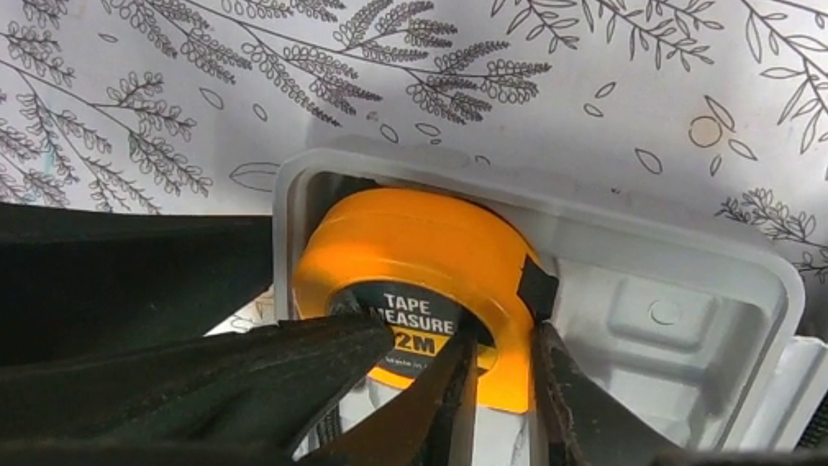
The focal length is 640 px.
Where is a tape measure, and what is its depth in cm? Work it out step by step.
Pixel: (433, 263)
Endpoints: (300, 260), (540, 321)
Size in the image = sqrt((540 - 300)^2 + (321 - 260)^2) = 248 px
True size: about 5.5 cm
Depth = focal length * true size / size in the image = 640 * 5.5 / 248 = 14.2 cm
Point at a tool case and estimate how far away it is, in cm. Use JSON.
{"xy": [681, 312], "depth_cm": 15.9}
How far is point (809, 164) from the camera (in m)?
0.14
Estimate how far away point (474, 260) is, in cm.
13.6
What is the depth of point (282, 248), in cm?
15.6
